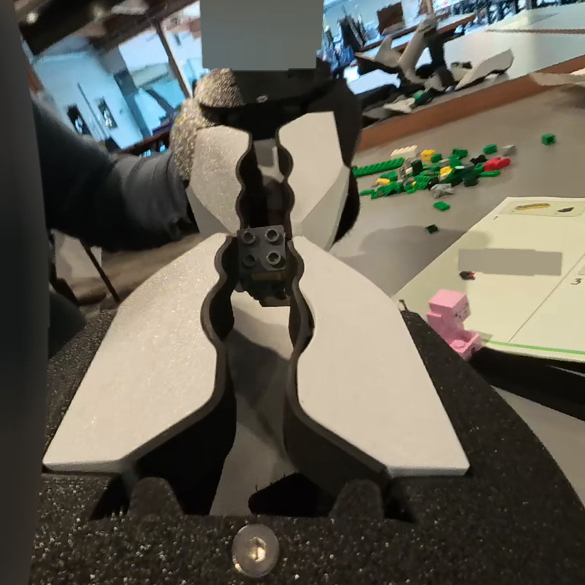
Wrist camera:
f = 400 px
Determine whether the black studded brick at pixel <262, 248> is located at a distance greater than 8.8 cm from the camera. yes
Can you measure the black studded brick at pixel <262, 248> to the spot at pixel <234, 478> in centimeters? 12.6 cm
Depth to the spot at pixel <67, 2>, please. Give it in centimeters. 455.7 cm
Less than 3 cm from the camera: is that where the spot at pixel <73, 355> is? no
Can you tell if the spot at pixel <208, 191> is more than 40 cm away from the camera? no
